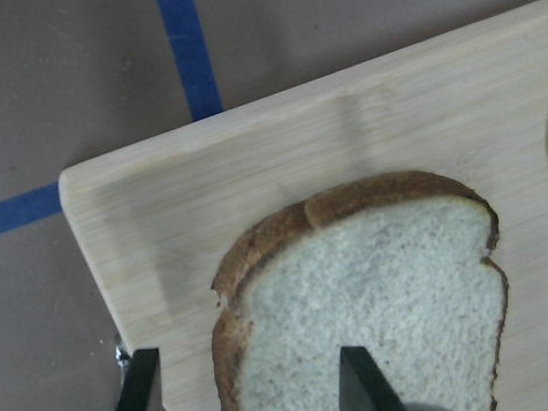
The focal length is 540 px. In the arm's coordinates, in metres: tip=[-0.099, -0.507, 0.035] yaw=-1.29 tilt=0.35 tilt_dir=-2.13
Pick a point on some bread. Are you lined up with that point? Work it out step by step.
Bread: at (377, 264)
Going straight down, the gripper lands at: (239, 355)
Offset right in the picture ≈ 0.045 m
Offset up in the picture ≈ 0.026 m
Picture right, in the arm's axes = (cos(yaw), sin(yaw)) = (cos(-1.29), sin(-1.29)) = (0.277, -0.961)
Picture up, in the arm's axes = (-sin(yaw), cos(yaw)) = (0.961, 0.277)
Move = offset right × picture right + offset up × picture up = 0.045 × (0.277, -0.961) + 0.026 × (0.961, 0.277) = (0.037, -0.036) m
New position = tip + move = (-0.099, -0.507) + (0.037, -0.036) = (-0.062, -0.543) m
Distance to move = √(0.037² + (-0.036)²) = 0.052 m
Lined up (within 0.02 m)? 0.052 ≥ 0.02, so no
